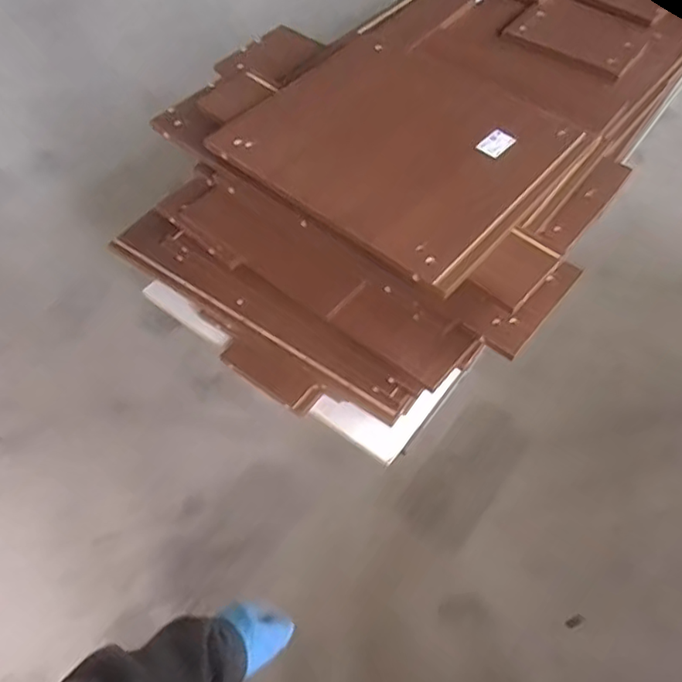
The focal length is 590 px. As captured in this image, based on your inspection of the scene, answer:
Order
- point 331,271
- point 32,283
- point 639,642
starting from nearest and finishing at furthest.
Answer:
1. point 331,271
2. point 639,642
3. point 32,283

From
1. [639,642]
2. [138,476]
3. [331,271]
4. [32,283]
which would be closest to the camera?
[331,271]

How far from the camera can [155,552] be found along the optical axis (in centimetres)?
144.3

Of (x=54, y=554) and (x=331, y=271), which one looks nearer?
(x=331, y=271)

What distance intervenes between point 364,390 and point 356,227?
283 millimetres

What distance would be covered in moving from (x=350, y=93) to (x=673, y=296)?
140.4 centimetres

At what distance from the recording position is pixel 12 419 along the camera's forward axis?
1.667m

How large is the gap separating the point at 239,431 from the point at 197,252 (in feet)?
1.955

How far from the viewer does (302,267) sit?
1.035 metres

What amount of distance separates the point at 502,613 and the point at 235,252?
106.3 centimetres

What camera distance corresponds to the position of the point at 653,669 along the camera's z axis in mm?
1327

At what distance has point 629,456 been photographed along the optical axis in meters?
1.566

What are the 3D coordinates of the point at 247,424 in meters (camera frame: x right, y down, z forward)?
(-0.246, 0.221, 1.565)

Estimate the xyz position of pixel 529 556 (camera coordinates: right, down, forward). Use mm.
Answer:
(469, 536, 1478)

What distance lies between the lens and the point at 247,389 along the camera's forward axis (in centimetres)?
161.6

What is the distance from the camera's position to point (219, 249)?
106.5 cm

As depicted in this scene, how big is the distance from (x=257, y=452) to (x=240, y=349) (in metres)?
0.508

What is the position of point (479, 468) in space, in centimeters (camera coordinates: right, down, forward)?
(36.4, 33.6, 155.9)

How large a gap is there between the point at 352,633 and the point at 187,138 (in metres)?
1.177

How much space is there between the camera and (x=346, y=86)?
111.5 centimetres

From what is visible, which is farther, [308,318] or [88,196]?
[88,196]

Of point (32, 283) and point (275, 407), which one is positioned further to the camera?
point (32, 283)

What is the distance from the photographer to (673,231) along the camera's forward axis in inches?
81.84
